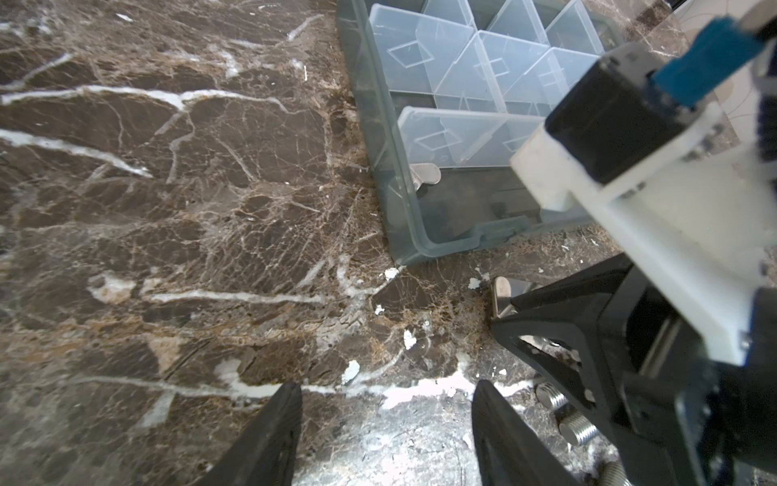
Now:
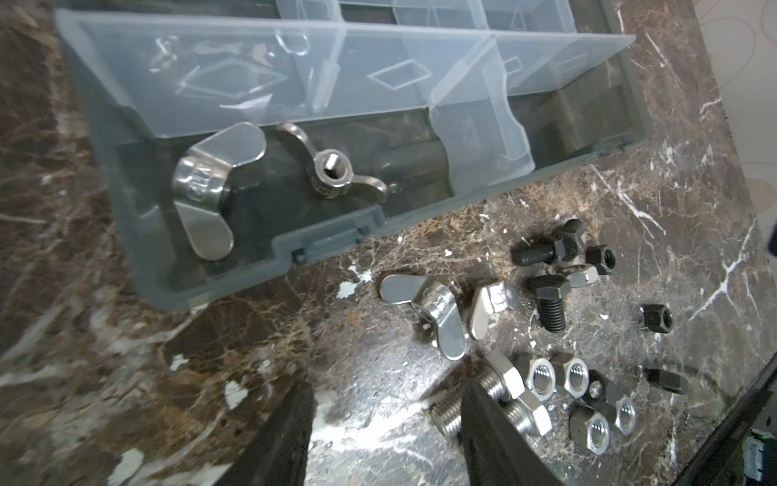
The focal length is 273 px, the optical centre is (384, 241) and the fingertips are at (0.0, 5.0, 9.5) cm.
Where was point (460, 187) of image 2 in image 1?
[549, 221]
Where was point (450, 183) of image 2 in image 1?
[540, 219]
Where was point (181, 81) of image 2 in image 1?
[416, 139]
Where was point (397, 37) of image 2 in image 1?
[531, 122]
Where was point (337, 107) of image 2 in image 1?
[472, 160]
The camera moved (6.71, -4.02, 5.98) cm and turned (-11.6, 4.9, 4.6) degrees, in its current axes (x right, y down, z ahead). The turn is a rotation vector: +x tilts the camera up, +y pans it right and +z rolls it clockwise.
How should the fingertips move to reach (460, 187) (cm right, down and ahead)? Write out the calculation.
Match in image 1: (549, 221)
Lens distortion: small
With the camera's turn undone = (549, 221) rotated by (11.6, -4.9, -4.6) degrees = (520, 154)
Shift in x = 520 - 460 = 60 px
Pixels from centre = 520 - 384 = 136 px
Depth = (focal length * move right - pixels from centre * move ahead) / shift = (273 * 6.71 - 136 * 5.98) / 60 = (1831.83 - 813.28) / 60 = 1018.55 / 60 = 17.0 cm
Right of the camera ~ 4.7 cm
Down from the camera ~ -3.2 cm
From the fingertips = (right, down, depth) - fingertips = (4.7, -3.2, 17.0) - (0.0, 5.0, 9.5) = (4.7, -8.2, 7.5) cm
Between the fingers? no
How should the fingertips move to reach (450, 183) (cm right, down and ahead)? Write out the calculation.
Match in image 1: (540, 219)
Lens distortion: small
With the camera's turn undone = (540, 219) rotated by (11.6, -4.9, -4.6) degrees = (512, 152)
Shift in x = 512 - 450 = 62 px
Pixels from centre = 512 - 384 = 128 px
Depth = (focal length * move right - pixels from centre * move ahead) / shift = (273 * 6.71 - 128 * 5.98) / 62 = (1831.83 - 765.44) / 62 = 1066.39 / 62 = 17.2 cm
Right of the camera ~ 4.1 cm
Down from the camera ~ -3.4 cm
From the fingertips = (right, down, depth) - fingertips = (4.1, -3.4, 17.2) - (0.0, 5.0, 9.5) = (4.1, -8.4, 7.7) cm
Between the fingers? no
